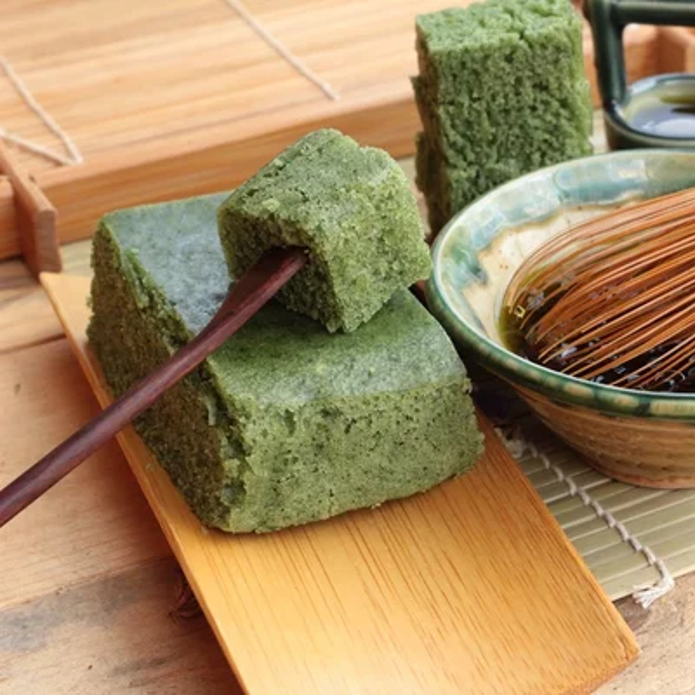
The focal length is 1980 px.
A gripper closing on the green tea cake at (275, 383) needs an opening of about 6.4cm.
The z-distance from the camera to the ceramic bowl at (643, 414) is 40.8cm.
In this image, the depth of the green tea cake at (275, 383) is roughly 41.5cm.
